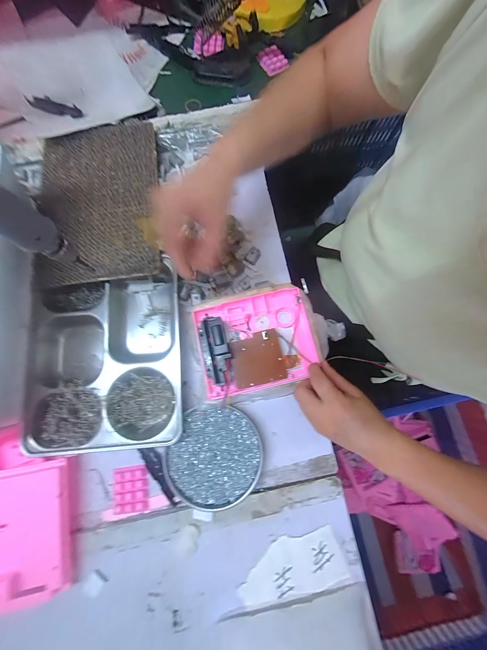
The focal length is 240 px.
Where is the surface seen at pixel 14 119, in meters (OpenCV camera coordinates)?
(-0.443, -0.397, 0.465)

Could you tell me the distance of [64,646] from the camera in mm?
311

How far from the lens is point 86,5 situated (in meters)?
0.515

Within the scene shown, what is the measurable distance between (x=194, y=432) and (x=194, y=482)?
2.60 inches

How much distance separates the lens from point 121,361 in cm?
35.3

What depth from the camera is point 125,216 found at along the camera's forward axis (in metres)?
0.384

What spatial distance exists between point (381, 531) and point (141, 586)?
4.135ft

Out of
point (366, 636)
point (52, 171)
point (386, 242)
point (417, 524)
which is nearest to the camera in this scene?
point (386, 242)

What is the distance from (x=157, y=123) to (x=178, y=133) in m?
0.041

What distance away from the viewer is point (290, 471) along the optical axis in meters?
0.356

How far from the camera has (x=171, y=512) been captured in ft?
1.114

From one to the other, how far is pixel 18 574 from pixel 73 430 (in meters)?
0.165

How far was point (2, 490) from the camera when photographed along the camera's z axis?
11.97 inches

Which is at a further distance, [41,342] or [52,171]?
[52,171]

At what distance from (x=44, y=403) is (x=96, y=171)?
1.235 ft

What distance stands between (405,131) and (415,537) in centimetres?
122.5

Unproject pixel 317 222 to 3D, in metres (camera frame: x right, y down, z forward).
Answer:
(0.350, -0.487, 1.143)

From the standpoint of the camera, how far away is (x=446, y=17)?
0.553ft

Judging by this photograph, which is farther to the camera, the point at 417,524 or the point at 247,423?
the point at 417,524

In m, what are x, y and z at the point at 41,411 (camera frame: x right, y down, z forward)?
(-0.282, 0.121, 0.336)

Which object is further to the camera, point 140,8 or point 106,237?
point 140,8

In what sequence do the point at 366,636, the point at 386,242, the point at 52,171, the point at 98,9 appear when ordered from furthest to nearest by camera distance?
the point at 98,9 → the point at 52,171 → the point at 366,636 → the point at 386,242

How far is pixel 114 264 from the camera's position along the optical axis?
36.3 cm
